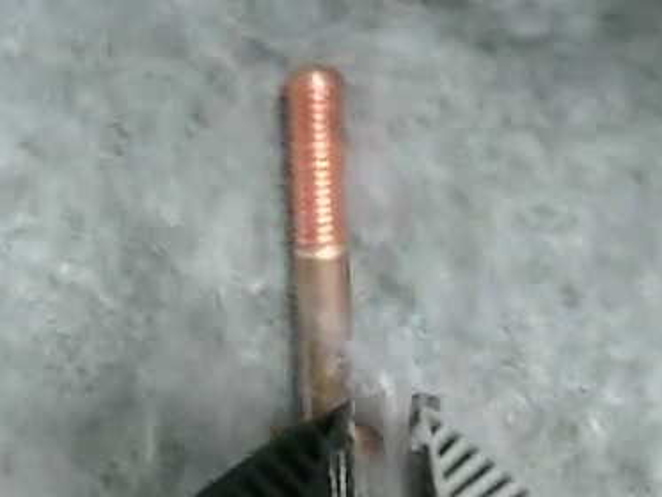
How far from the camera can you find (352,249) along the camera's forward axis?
5.75 inches

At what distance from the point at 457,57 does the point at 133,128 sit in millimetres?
58

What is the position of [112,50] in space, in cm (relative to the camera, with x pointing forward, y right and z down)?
(14.4, -3.7, -3.4)

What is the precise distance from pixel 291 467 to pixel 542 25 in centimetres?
7.9

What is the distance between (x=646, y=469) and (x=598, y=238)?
0.047 m

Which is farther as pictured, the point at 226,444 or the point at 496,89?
the point at 226,444

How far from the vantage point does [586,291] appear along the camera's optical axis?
139 millimetres

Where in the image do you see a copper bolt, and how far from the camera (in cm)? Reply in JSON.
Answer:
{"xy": [318, 224], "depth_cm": 14.0}

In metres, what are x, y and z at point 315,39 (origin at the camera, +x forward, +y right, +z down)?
(0.137, -0.003, -0.035)

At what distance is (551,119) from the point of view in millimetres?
133

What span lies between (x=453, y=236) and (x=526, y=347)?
2.5cm

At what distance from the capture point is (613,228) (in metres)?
0.135

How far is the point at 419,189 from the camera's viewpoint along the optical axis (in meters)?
0.140

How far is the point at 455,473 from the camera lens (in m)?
0.106

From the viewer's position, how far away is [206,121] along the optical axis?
0.145 meters

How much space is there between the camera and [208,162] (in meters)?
0.146
